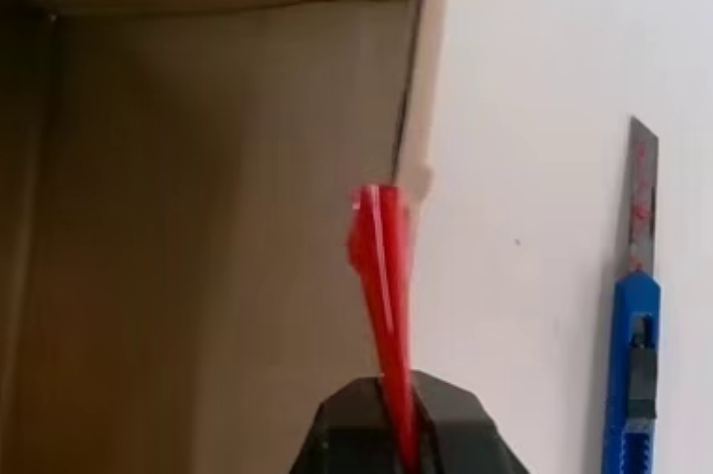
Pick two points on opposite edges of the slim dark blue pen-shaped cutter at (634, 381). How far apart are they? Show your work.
Actual span: about 1.2 cm
Edge pixels: (609, 380), (655, 383)
Apparent span = sqrt((655 - 609)^2 + (383 - 380)^2) = 46 px
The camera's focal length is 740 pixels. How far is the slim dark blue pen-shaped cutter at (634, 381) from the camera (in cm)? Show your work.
Distance = focal length * actual span / apparent span = 740 * 1.2 / 46 = 19.3 cm
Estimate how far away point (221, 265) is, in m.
0.174
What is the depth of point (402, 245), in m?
0.079
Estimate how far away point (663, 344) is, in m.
0.215
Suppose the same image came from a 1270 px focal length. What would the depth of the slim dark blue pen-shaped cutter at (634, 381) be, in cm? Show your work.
Distance = focal length * actual span / apparent span = 1270 * 1.2 / 46 = 33.1 cm
